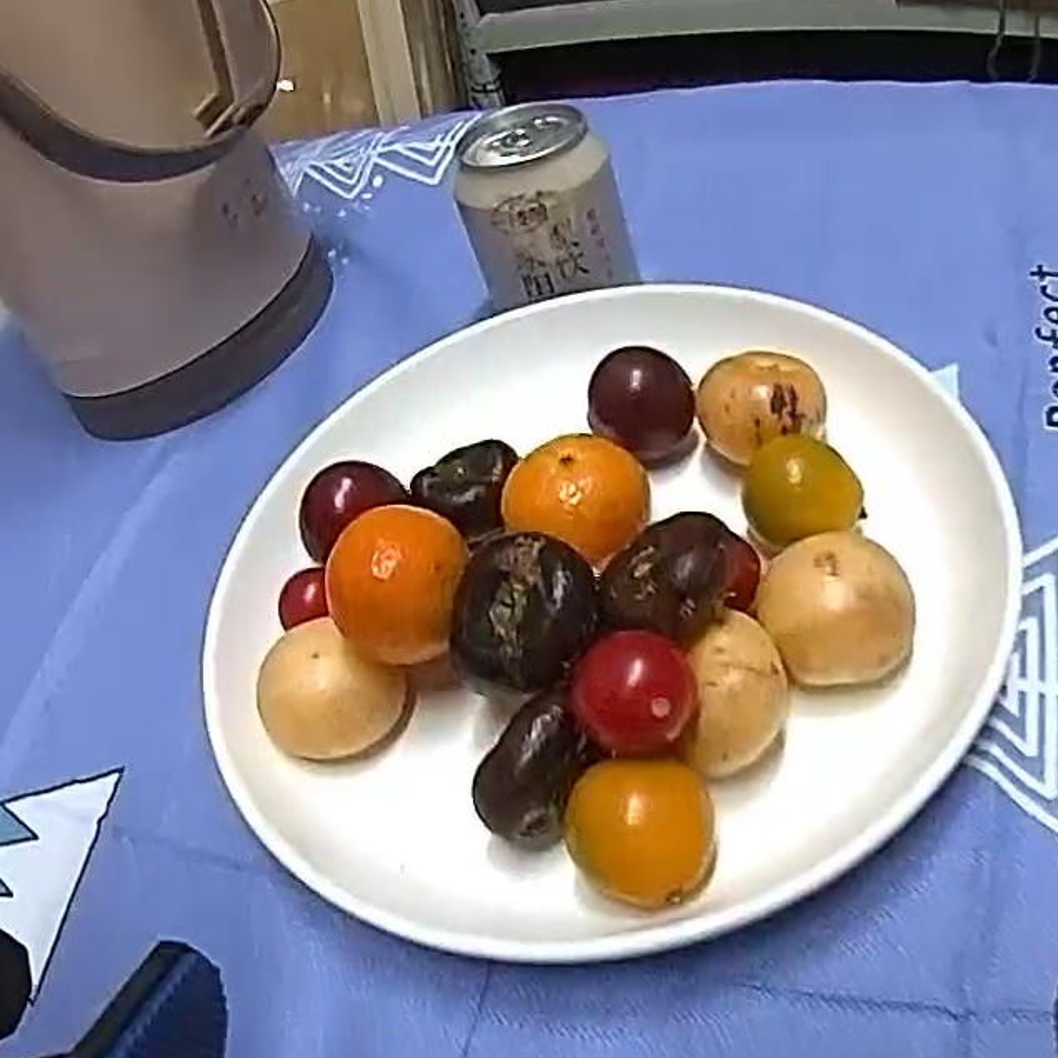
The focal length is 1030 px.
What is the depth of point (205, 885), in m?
0.305
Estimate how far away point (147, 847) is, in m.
0.318
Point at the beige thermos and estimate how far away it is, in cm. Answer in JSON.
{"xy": [55, 124], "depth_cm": 30.0}
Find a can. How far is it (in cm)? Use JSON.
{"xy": [547, 207], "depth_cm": 36.1}
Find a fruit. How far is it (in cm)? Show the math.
Location: (588, 623)
Edge pixels: (510, 688), (543, 537)
Size in the image = sqrt((543 - 510)^2 + (688 - 537)^2) = 155 px
True size ≈ 4.1 cm
Depth = focal length * true size / size in the image = 1030 * 4.1 / 155 = 27.2 cm
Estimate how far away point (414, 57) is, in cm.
113.5
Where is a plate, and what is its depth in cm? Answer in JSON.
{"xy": [405, 873], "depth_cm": 27.9}
